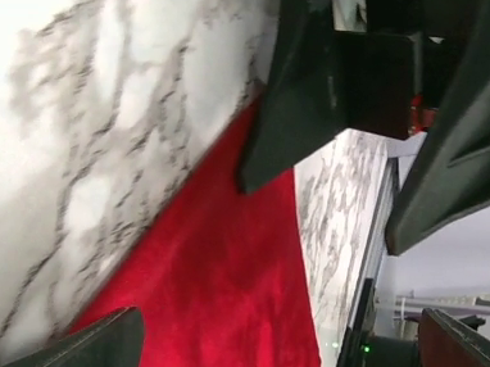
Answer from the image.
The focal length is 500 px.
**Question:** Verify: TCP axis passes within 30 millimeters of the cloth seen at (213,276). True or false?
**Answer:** False.

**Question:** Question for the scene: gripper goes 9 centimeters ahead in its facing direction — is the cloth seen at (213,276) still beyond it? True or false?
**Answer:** False.

